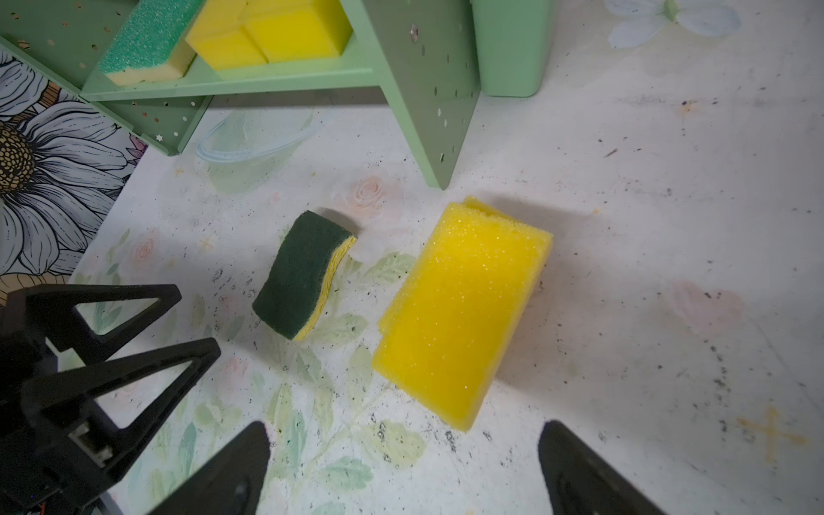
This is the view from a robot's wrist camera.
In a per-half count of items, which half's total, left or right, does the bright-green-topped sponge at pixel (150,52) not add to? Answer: Right
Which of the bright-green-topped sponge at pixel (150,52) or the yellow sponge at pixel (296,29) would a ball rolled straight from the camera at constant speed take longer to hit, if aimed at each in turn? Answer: The bright-green-topped sponge
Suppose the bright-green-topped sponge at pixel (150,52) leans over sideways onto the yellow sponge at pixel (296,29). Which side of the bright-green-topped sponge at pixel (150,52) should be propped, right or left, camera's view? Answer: Right
